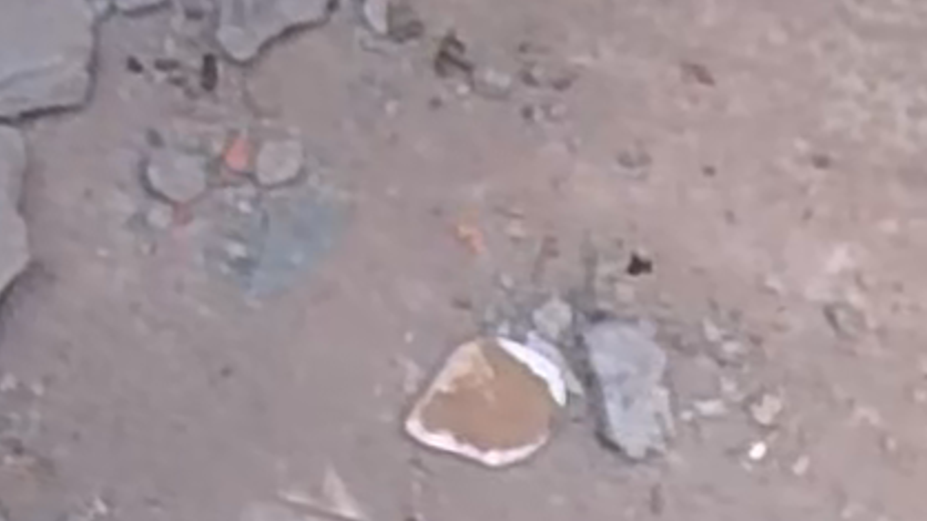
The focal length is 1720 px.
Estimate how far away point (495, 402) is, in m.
0.67
